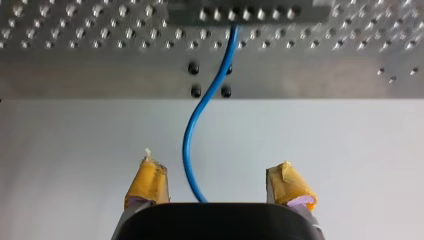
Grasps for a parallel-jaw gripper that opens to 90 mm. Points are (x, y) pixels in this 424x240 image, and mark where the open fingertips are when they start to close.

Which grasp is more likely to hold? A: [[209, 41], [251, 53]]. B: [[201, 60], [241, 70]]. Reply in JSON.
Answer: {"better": "A", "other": "misses"}

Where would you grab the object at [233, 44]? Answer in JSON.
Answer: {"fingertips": [[213, 42], [247, 52]]}

